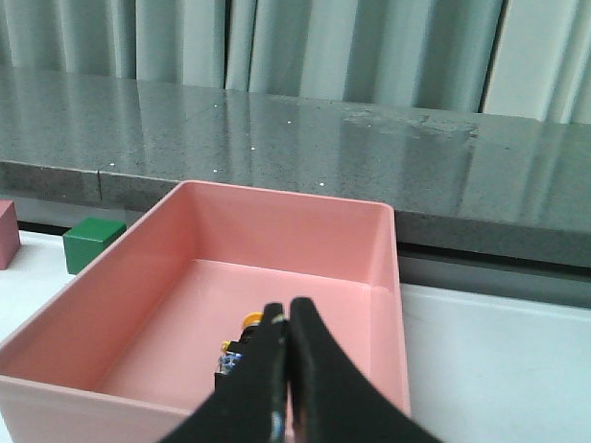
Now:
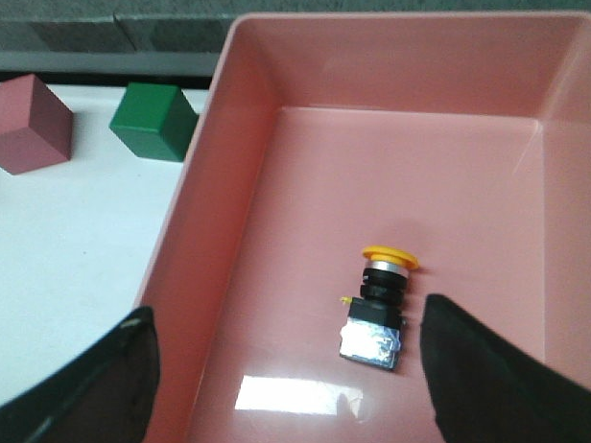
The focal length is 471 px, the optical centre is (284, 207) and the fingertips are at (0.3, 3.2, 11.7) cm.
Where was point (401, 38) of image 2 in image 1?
[285, 207]
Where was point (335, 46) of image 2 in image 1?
[243, 210]
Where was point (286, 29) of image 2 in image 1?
[214, 193]
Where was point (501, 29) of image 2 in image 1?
[341, 207]
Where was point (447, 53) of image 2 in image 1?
[311, 222]
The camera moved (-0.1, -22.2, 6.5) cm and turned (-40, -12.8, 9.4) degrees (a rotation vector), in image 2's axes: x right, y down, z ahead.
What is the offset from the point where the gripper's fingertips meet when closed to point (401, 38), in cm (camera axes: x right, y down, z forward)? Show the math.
Match in image 1: (285, 207)
Lens distortion: small
Corrected for the turn = (285, 207) rotated by (40, 12.8, -9.4) degrees = (379, -206)
Shift in y = -206 - 38 = -244 px
Pixels from centre = -206 - 207 = -413 px
Depth = (focal length * move down - pixels from centre * move ahead) / shift = (471 * (-22.2) - (-413) * 6.5) / (-244) = (-10456.2 - (-2684.5)) / (-244) = -7771.7 / (-244) = 31.9 cm
Right of the camera = (x - centre x) * depth / focal length = (401 - 284) * 31.9 / 471 = 7.9 cm
Down from the camera = (y - centre y) * depth / focal length = (38 - 207) * 31.9 / 471 = -11.4 cm
Offset = (right, down, depth) - fingertips = (7.9, -11.4, 31.9) - (0.3, 3.2, 11.7) = (7.6, -14.6, 20.2) cm
Would closing now pinch that exact spot? no
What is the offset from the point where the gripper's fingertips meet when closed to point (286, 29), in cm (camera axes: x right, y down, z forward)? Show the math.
Match in image 1: (214, 193)
Lens distortion: small
Corrected for the turn = (214, 193) rotated by (40, 12.8, -9.4) degrees = (283, -202)
Shift in y = -202 - 29 = -231 px
Pixels from centre = -202 - 207 = -409 px
Depth = (focal length * move down - pixels from centre * move ahead) / shift = (471 * (-22.2) - (-409) * 6.5) / (-231) = (-10456.2 - (-2658.5)) / (-231) = -7797.7 / (-231) = 33.8 cm
Right of the camera = (x - centre x) * depth / focal length = (286 - 284) * 33.8 / 471 = 0.1 cm
Down from the camera = (y - centre y) * depth / focal length = (29 - 207) * 33.8 / 471 = -12.8 cm
Offset = (right, down, depth) - fingertips = (0.1, -12.8, 33.8) - (0.3, 3.2, 11.7) = (-0.2, -16.0, 22.1) cm
Would closing now pinch that exact spot? no
